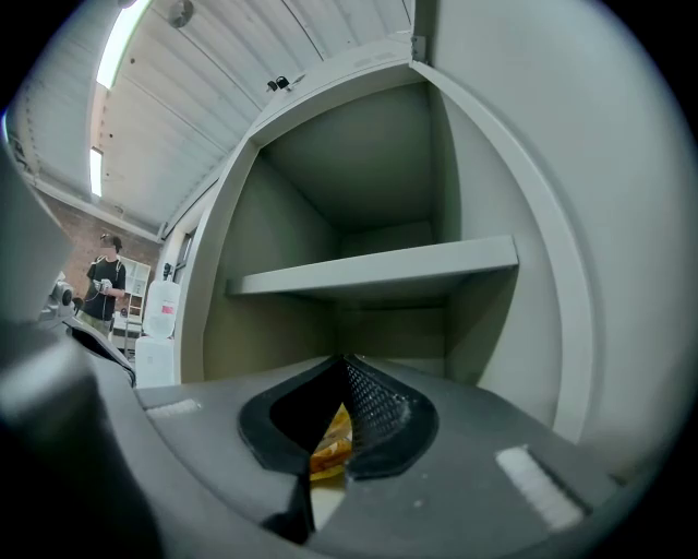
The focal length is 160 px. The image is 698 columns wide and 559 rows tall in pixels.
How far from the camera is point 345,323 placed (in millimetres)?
481

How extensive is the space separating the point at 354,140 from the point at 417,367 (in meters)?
0.500

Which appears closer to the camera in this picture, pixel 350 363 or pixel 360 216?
pixel 350 363

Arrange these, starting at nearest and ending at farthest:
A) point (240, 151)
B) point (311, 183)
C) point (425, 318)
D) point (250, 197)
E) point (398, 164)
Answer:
point (240, 151), point (250, 197), point (398, 164), point (311, 183), point (425, 318)

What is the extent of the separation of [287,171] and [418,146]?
9.21 inches

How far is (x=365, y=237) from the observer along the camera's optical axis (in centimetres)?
51.2

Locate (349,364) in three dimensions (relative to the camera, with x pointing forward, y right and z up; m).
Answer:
(0.101, 0.002, -0.059)

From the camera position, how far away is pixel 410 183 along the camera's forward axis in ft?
1.028

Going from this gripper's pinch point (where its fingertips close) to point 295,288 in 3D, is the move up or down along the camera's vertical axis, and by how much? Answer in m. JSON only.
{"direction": "up", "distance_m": 0.040}

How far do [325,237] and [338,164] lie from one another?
21.2cm

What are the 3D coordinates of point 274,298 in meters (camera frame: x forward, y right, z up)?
(0.264, -0.123, -0.041)

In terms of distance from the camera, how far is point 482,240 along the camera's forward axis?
0.090 m

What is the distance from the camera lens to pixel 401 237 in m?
0.467

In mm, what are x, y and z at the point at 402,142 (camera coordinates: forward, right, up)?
(216, 90, 213)

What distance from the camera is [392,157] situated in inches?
9.74

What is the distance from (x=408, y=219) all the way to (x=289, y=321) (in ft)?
1.334

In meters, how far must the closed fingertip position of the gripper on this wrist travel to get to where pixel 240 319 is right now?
0.168

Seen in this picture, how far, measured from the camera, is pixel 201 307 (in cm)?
13.1

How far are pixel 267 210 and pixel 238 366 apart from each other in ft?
0.807

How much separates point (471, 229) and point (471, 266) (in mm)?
95

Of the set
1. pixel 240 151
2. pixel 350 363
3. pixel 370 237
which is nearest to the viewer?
pixel 350 363

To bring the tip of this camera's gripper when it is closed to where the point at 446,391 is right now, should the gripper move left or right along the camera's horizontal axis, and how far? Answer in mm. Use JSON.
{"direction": "right", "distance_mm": 48}

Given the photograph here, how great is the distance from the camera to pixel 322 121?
176 mm

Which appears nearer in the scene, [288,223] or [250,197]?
[250,197]

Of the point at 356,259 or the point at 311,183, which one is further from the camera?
the point at 311,183

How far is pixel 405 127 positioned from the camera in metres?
0.188

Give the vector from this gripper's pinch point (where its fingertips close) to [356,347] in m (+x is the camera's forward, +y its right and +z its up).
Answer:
(0.343, 0.033, -0.157)
